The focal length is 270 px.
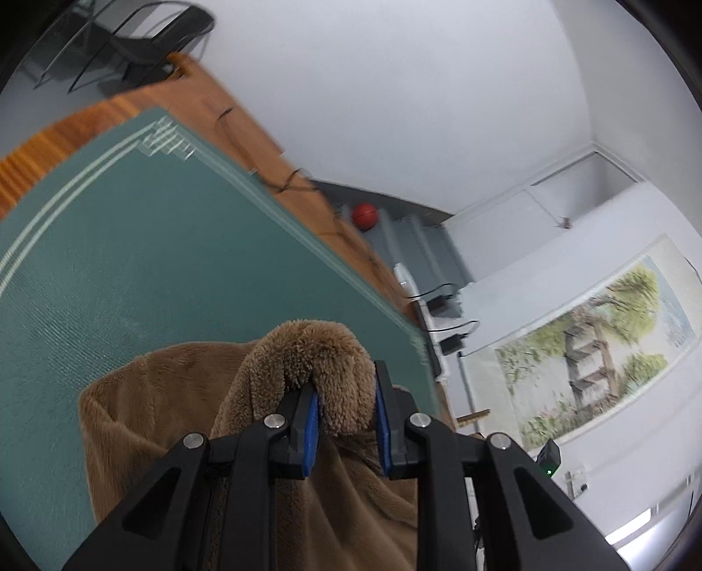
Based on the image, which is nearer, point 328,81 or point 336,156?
point 328,81

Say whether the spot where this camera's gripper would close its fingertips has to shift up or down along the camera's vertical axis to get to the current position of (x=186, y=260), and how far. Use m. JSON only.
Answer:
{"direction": "up", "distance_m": 0.070}

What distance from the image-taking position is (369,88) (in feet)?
4.307

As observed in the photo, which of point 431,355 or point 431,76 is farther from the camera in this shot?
point 431,76

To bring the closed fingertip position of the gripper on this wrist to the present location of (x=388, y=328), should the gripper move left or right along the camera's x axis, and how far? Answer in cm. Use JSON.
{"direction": "right", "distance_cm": 8.5}

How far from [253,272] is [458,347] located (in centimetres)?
60.4

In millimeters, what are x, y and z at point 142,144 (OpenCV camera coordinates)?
(-225, -171, 197)

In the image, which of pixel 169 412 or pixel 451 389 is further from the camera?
pixel 451 389

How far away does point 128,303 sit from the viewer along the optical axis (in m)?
0.148

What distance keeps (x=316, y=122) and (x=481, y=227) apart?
1490 millimetres

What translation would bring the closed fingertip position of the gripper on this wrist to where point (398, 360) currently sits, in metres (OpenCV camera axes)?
(0.102, 0.083, 0.376)

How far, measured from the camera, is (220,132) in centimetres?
34.1

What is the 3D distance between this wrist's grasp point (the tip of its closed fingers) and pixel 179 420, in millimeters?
111

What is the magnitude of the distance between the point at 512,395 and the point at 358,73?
2.088 metres

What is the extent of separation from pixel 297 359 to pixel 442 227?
2349mm

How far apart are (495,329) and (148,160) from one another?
171.5 centimetres

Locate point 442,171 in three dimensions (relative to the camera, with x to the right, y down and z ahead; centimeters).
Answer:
(74.2, -98.7, 181.4)

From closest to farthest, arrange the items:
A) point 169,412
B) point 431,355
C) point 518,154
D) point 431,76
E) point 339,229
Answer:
point 169,412 < point 339,229 < point 431,355 < point 431,76 < point 518,154

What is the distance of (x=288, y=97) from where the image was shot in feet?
4.275

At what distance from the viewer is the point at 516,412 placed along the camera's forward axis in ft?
3.740

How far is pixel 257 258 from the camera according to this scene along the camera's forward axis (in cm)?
29.7

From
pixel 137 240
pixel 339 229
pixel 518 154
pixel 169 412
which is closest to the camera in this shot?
pixel 169 412

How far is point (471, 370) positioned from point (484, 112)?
5.862 ft

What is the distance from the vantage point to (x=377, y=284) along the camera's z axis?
1.984 ft

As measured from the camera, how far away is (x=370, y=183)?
186.9 cm

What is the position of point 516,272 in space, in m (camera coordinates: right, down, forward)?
(1.143, -0.180, 1.537)

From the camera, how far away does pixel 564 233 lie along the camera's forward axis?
1387 millimetres
